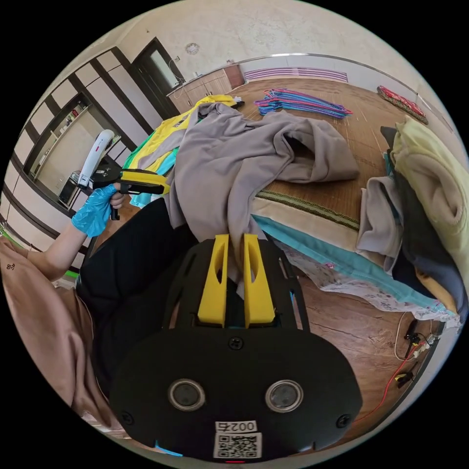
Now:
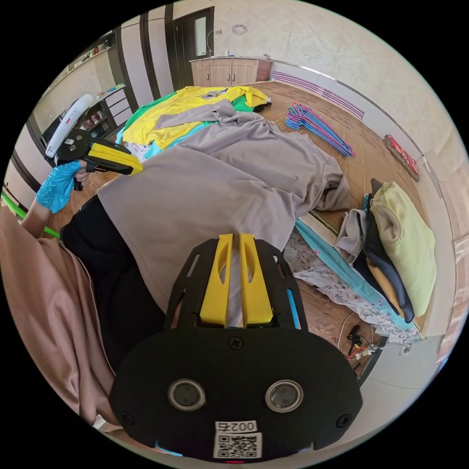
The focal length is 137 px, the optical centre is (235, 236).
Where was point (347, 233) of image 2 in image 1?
[371, 223]
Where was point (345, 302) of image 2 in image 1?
[394, 310]
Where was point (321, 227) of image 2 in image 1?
[326, 226]
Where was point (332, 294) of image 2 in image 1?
[377, 302]
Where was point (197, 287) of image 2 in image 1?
on the gripper
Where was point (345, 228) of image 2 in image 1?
[367, 215]
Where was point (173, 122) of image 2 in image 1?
[150, 162]
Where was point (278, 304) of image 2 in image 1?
on the gripper
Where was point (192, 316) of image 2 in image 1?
on the gripper
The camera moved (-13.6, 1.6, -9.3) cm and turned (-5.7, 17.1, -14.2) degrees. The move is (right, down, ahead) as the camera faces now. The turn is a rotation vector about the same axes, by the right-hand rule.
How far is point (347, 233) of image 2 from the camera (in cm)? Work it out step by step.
Match in image 1: (371, 223)
Lens distortion: too large to triangulate
Estimated depth ≈ 27.7 cm
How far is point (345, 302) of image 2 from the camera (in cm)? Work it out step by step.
Match in image 1: (394, 310)
Lens distortion: too large to triangulate
Estimated depth ≈ 43.7 cm
